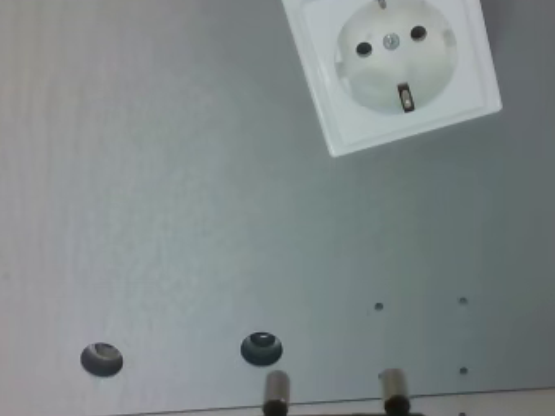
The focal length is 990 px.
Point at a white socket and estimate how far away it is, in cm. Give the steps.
Location: (380, 0)
Edges: (300, 57), (478, 6)
Apparent size = sqrt((478 - 300)^2 + (57 - 6)^2) = 185 px
Physical size ≈ 5.9 cm
Distance from the camera = focal length * physical size / apparent size = 990 * 5.9 / 185 = 31.6 cm
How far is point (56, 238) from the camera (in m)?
0.409
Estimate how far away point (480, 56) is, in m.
0.325
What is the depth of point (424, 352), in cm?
43.7
